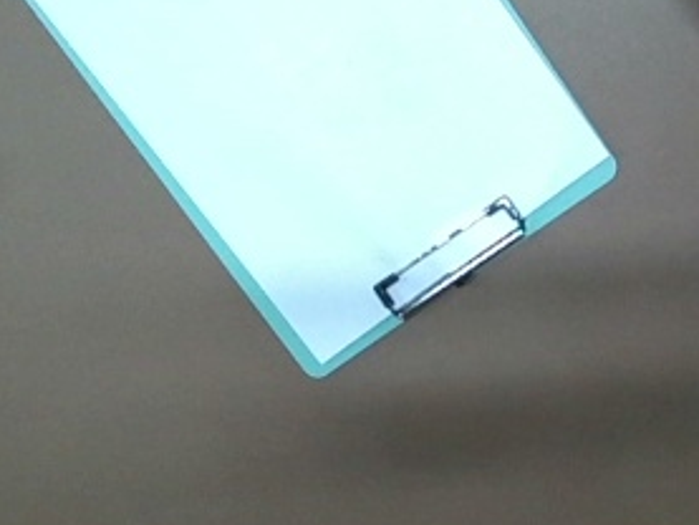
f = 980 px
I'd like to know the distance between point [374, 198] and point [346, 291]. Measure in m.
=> 0.058 m
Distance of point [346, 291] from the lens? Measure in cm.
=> 58.2 cm
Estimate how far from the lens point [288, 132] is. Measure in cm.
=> 57.0 cm
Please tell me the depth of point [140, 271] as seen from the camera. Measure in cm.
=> 59.8 cm
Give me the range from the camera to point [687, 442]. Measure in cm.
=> 57.3 cm
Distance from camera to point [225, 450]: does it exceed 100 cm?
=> no
